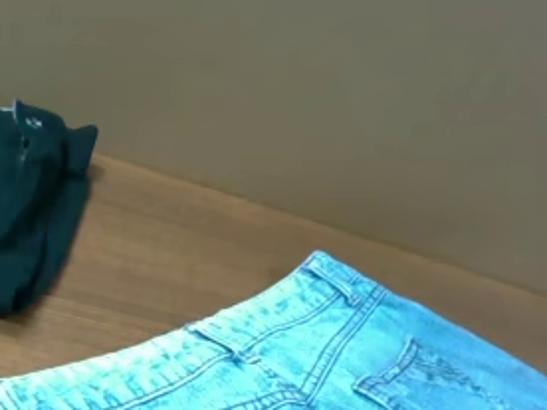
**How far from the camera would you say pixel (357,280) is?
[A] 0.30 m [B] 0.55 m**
B

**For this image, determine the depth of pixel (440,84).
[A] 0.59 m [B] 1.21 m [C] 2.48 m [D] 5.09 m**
A

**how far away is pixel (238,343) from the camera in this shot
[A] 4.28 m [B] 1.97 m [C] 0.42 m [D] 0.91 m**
C

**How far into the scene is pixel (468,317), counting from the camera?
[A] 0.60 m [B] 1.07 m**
A

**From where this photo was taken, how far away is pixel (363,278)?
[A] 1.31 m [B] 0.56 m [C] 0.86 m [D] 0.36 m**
B

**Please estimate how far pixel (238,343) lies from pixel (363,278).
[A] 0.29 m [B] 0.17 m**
B

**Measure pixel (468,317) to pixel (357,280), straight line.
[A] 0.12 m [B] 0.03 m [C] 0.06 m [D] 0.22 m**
A

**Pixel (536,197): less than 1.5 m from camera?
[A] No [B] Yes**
B

